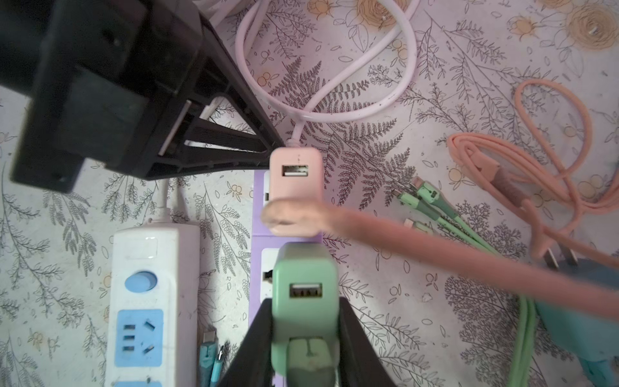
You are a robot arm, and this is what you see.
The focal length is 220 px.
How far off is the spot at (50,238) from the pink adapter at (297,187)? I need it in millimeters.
approximately 245mm
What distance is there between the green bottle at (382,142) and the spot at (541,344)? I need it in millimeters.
not visible
